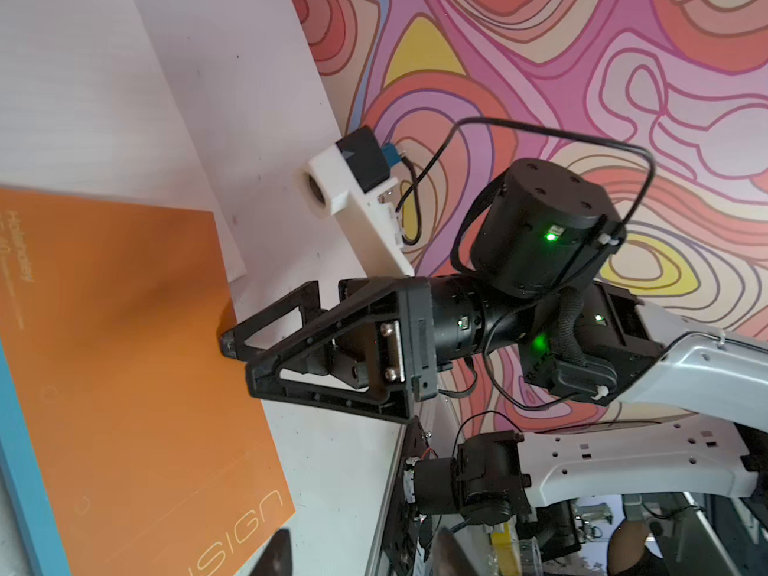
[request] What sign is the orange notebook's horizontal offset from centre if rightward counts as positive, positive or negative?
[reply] Negative
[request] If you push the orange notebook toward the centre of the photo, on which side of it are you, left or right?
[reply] Left
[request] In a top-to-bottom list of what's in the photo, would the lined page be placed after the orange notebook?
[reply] No
